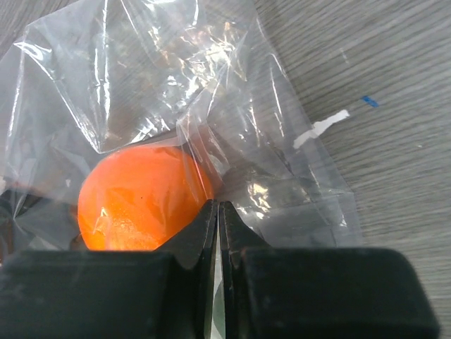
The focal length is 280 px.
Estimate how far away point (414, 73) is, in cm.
11.3
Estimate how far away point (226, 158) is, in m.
0.17
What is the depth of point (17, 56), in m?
0.23
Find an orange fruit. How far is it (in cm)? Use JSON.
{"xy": [146, 191], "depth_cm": 12.8}
